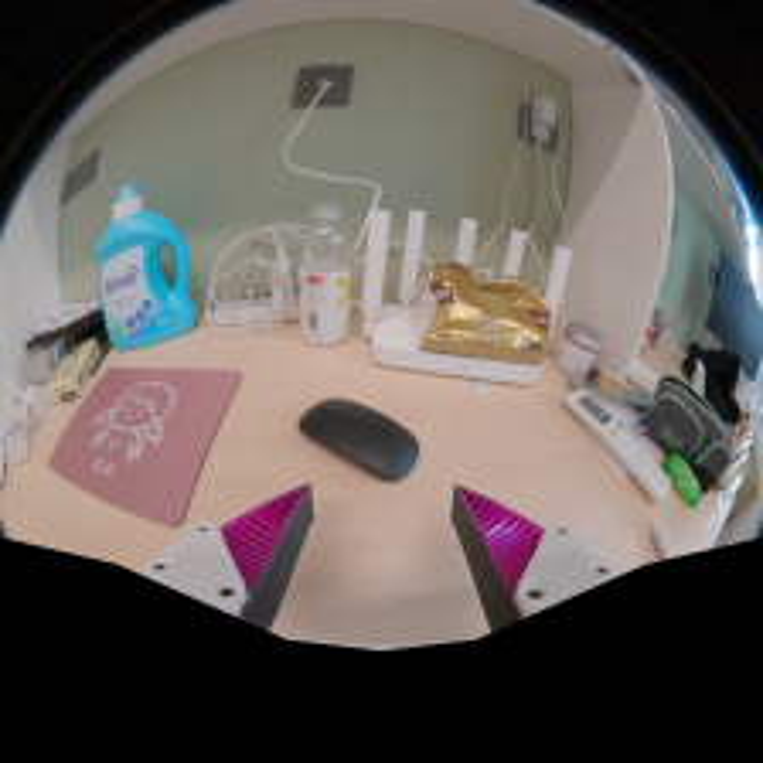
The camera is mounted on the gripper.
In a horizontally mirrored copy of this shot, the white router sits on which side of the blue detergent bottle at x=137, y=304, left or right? left
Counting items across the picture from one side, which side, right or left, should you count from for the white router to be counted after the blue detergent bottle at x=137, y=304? left
